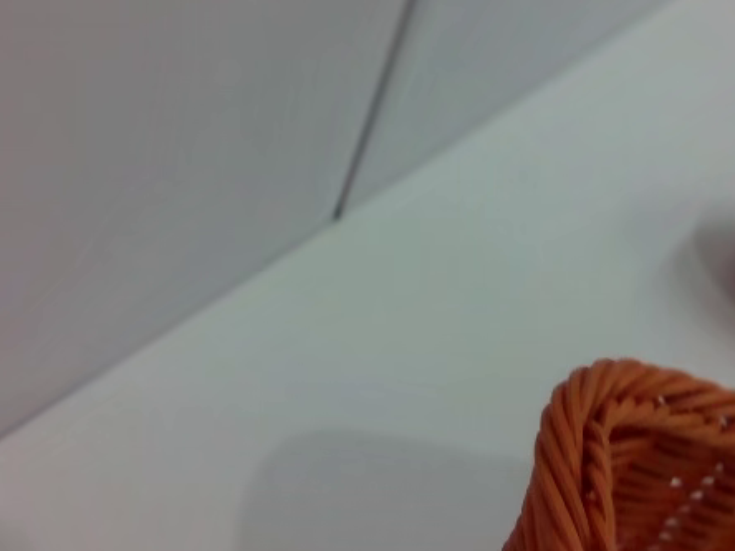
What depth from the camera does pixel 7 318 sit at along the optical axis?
0.883 ft

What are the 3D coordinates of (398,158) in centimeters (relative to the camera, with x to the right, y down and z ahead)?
(1.2, -4.8, 40.7)

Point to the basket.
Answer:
[639, 510]

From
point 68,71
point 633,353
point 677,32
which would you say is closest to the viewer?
point 68,71

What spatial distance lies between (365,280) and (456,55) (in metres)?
0.093

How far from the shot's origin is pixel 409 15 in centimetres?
32.6

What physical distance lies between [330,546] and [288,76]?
14.9 cm

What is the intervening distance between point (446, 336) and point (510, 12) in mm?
128

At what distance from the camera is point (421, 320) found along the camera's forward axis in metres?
0.389

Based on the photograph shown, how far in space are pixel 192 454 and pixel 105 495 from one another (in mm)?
31

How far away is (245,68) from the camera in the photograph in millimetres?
272

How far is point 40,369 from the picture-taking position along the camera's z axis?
11.96 inches

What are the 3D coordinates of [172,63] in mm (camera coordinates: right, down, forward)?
(-48, -52, 245)

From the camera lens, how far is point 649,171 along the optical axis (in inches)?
18.69

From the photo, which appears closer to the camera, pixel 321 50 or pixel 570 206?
pixel 321 50

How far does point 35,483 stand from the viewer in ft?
1.024

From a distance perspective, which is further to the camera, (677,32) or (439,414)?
(677,32)

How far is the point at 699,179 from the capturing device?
0.481 metres
